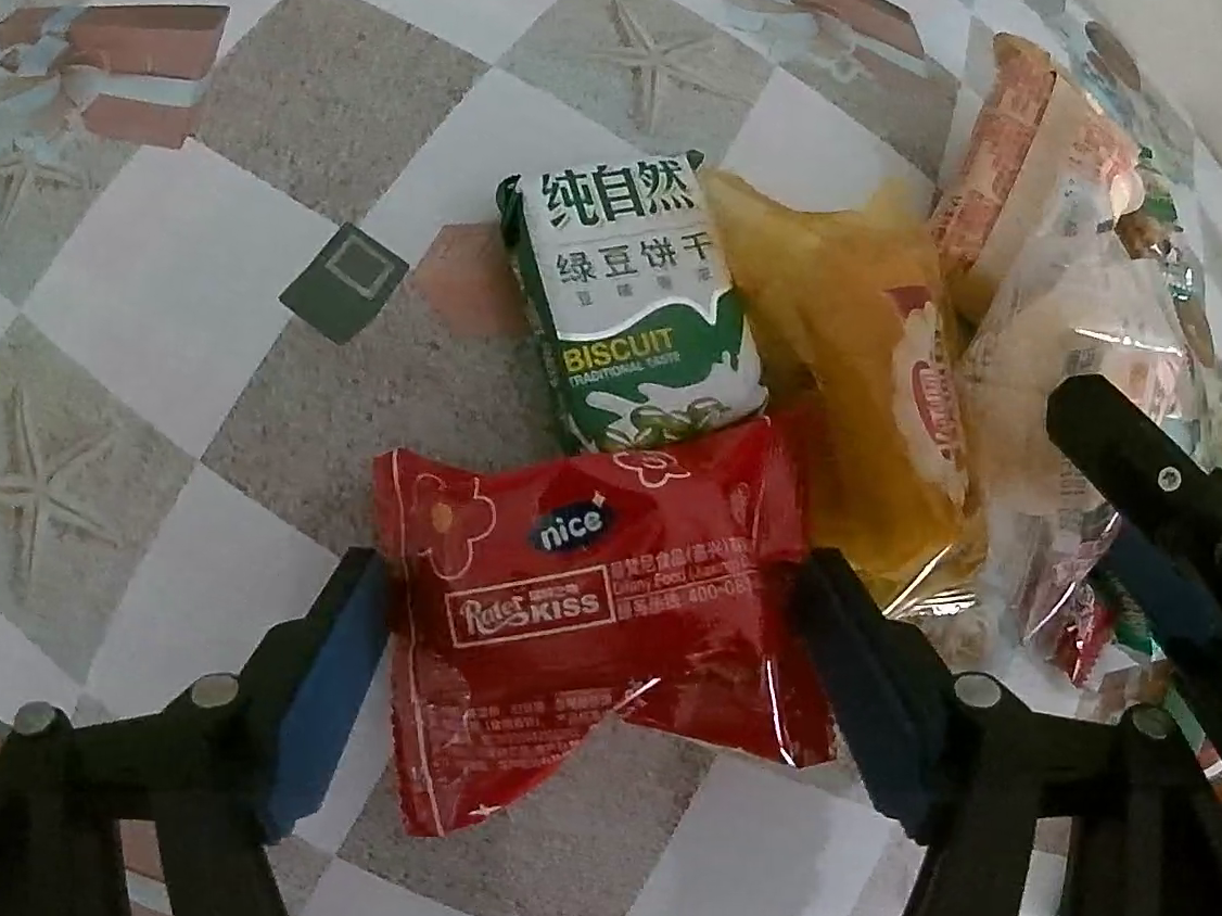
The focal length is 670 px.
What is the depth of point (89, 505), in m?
0.115
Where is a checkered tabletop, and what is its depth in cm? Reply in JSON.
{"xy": [180, 313], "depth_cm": 13.0}
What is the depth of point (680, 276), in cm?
13.2
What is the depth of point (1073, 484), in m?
0.117
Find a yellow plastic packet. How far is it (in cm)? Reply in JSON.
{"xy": [853, 334], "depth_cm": 12.3}
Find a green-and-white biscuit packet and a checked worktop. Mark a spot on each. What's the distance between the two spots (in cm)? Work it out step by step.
Green-and-white biscuit packet: pixel (636, 313), depth ≈ 12.8 cm
Checked worktop: pixel (158, 247), depth ≈ 13.1 cm
Difference across the image ≈ 11.2 cm
Depth difference = 13.1 − 12.8 = 0.3 cm
Distance = √(difference across the image² + depth difference²) = √(11.2² + 0.3²) = 11.2 cm
